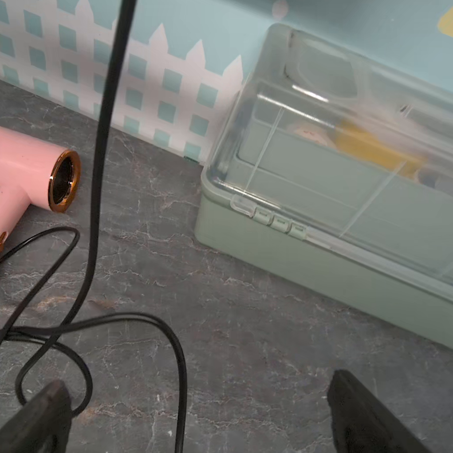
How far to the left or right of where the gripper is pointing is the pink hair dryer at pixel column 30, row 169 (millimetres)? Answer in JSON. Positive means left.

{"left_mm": 188}

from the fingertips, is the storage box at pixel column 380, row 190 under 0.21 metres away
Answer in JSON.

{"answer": false}

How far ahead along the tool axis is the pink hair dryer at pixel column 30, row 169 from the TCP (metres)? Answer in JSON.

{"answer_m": 0.27}

